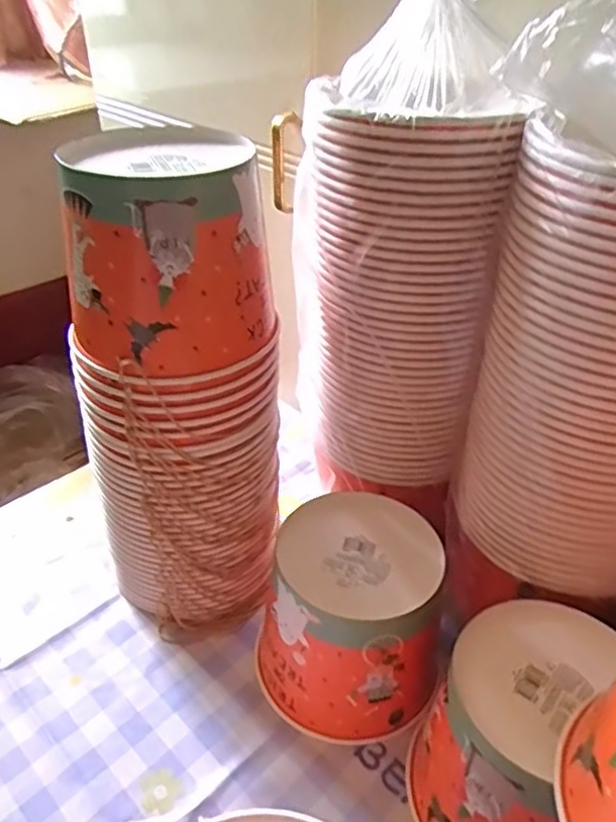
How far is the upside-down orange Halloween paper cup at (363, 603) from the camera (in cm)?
52.4
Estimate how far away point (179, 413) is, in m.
0.450
